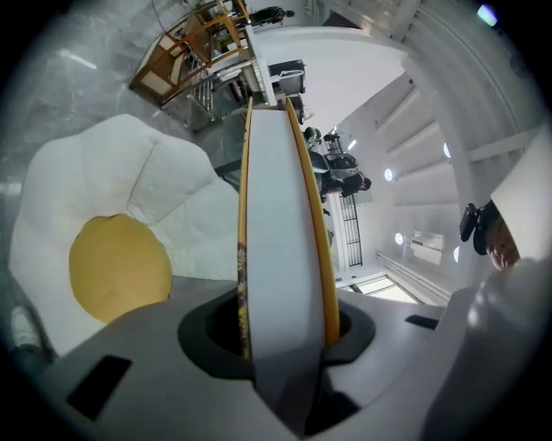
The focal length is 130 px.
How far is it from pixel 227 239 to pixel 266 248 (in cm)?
56.9

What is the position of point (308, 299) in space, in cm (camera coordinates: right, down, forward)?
(1.9, 4.8, 6.8)

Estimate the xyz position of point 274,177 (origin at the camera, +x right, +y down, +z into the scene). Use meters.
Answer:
(0.000, -0.031, 0.096)

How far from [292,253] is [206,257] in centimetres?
59.5

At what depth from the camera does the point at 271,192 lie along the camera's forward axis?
0.092 metres

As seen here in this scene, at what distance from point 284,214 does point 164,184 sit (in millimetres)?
545

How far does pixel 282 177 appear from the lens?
96 mm

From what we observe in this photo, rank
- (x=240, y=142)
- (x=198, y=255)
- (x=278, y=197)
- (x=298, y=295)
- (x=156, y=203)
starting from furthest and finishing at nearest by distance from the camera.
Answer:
(x=240, y=142), (x=198, y=255), (x=156, y=203), (x=278, y=197), (x=298, y=295)

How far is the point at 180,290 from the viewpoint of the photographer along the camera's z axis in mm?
456

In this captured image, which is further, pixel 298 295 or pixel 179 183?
pixel 179 183

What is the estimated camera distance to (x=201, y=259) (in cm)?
53.8

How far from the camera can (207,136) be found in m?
1.100

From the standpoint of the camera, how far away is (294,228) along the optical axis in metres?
0.083

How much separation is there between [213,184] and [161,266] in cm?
43.0

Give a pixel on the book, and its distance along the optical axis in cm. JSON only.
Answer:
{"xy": [280, 223], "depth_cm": 8.4}

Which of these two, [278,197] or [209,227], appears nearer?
[278,197]

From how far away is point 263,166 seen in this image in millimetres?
98

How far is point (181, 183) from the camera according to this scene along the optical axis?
0.443 m
